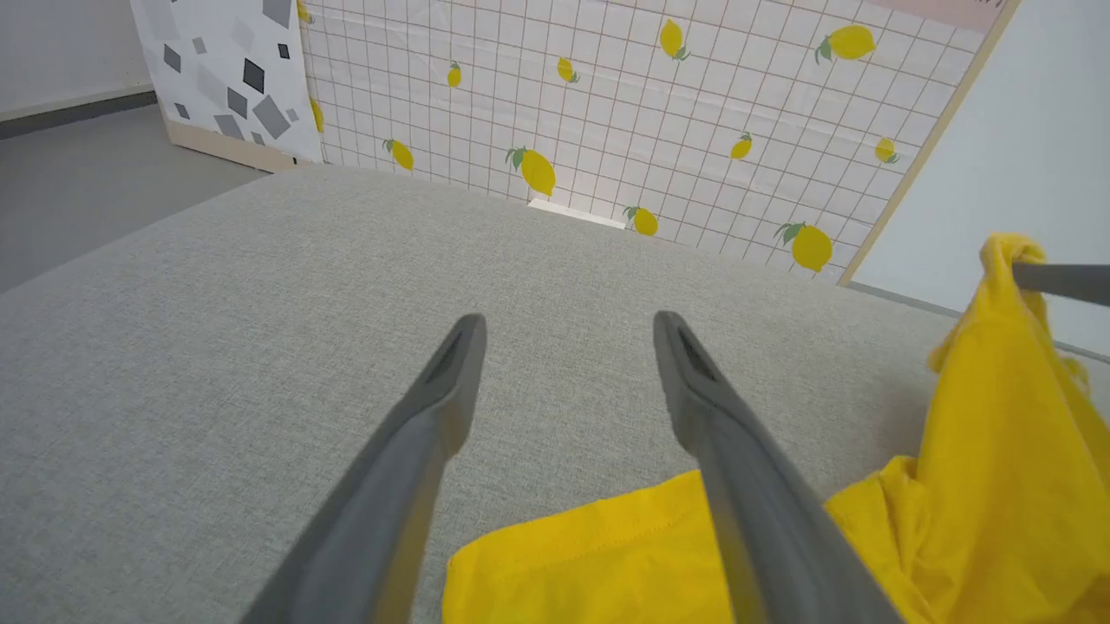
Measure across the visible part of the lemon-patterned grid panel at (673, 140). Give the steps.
Actual size ≈ 123.1 cm
Edge pixels: (323, 140), (925, 140)
Apparent size = 925 − 323 = 602 px
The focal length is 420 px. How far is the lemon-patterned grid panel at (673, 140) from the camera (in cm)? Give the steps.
Distance = focal length × actual size ÷ apparent size = 420 × 123.1 ÷ 602 = 85.9 cm
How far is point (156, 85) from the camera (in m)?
1.057
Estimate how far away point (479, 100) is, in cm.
86.0
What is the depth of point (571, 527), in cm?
16.4
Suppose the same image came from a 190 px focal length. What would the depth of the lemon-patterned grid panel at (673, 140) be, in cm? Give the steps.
Distance = focal length × actual size ÷ apparent size = 190 × 123.1 ÷ 602 = 38.9 cm
